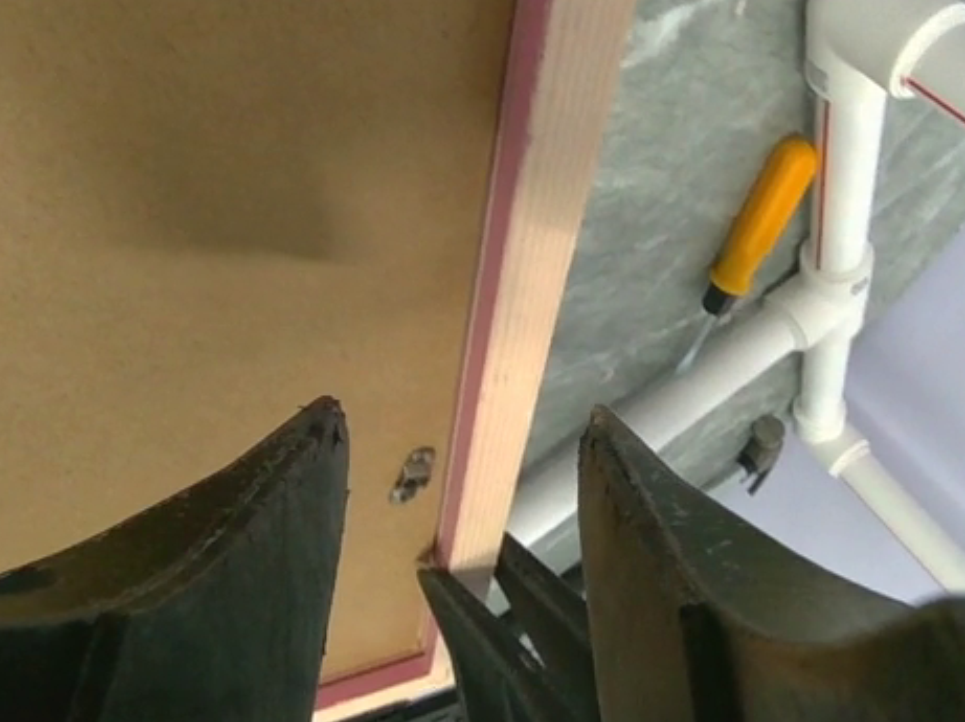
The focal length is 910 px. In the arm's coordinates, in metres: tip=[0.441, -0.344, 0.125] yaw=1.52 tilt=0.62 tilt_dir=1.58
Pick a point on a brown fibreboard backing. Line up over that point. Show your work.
Brown fibreboard backing: pixel (61, 53)
Going straight down, the gripper lands at: (305, 221)
Gap right in the image ~ -0.029 m
Gap up in the image ~ 0.045 m
Image right, in the arm's axes = (cos(yaw), sin(yaw)) = (cos(1.52), sin(1.52)) = (0.051, 0.999)
Image up, in the arm's axes = (-sin(yaw), cos(yaw)) = (-0.999, 0.051)
Move = gap right * image right + gap up * image up = -0.029 * (0.051, 0.999) + 0.045 * (-0.999, 0.051) = (-0.046, -0.027) m
Target = tip + move = (0.441, -0.344) + (-0.046, -0.027) = (0.395, -0.371) m
Distance to move = sqrt((-0.046)**2 + (-0.027)**2) = 0.053 m
Lined up before the move (within 0.02 m)? 0.053 >= 0.02, so no
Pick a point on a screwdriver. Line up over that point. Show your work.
Screwdriver: pixel (788, 168)
Going straight down, the gripper lands at: (305, 221)
Gap right in the image ~ 0.212 m
Gap up in the image ~ -0.110 m, after correcting for the viewing angle (in raw pixels, the point is above the landing spot)
Image right, in the arm's axes = (cos(yaw), sin(yaw)) = (cos(1.52), sin(1.52)) = (0.051, 0.999)
Image up, in the arm's axes = (-sin(yaw), cos(yaw)) = (-0.999, 0.051)
Move = gap right * image right + gap up * image up = 0.212 * (0.051, 0.999) + (-0.110) * (-0.999, 0.051) = (0.121, 0.206) m
Target = tip + move = (0.441, -0.344) + (0.121, 0.206) = (0.562, -0.138) m
Distance to move = sqrt(0.121**2 + 0.206**2) = 0.239 m
Lined up before the move (within 0.02 m)? 0.239 >= 0.02, so no
